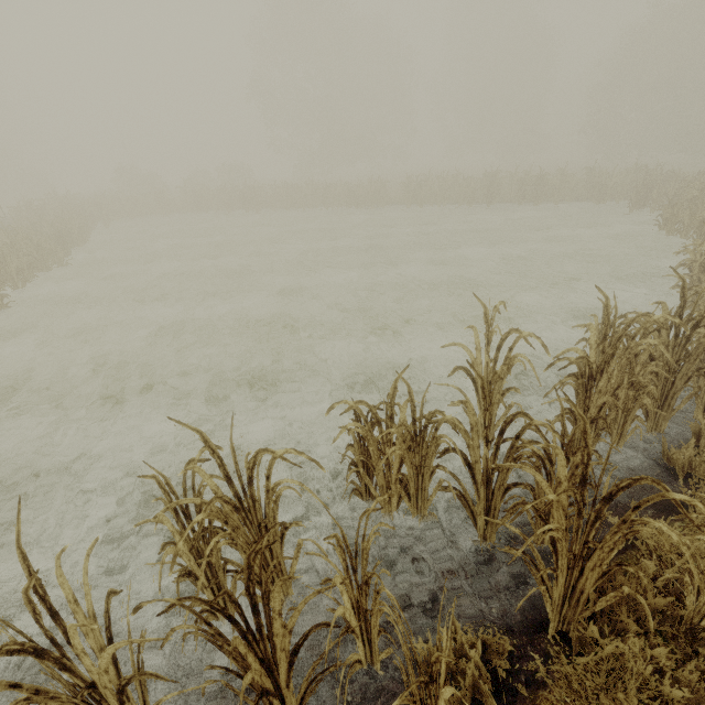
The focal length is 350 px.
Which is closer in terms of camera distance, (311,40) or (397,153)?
(311,40)

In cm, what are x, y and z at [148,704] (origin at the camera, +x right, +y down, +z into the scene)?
(-132, 228, 228)

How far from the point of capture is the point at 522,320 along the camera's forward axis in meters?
8.11

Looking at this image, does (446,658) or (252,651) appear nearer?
(446,658)

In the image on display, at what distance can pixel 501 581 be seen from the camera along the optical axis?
119 inches

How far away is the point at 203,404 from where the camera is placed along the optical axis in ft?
20.0

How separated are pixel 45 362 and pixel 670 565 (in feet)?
35.0

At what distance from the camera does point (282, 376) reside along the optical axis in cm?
673

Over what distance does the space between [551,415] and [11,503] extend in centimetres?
717

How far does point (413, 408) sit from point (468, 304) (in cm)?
691

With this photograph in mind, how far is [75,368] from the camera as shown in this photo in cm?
753

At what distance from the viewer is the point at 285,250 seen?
1577cm

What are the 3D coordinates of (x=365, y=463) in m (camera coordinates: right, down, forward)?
(0.13, 1.14, 3.62)

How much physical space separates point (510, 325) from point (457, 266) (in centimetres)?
522

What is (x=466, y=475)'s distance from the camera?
4.13 m

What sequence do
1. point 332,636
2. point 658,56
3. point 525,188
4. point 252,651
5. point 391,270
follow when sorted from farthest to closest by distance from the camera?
1. point 658,56
2. point 525,188
3. point 391,270
4. point 332,636
5. point 252,651

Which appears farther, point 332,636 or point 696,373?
point 696,373

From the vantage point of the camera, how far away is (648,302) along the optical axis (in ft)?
26.9

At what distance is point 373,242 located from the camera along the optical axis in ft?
52.7

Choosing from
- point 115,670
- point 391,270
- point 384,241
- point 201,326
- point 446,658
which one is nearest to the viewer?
point 446,658
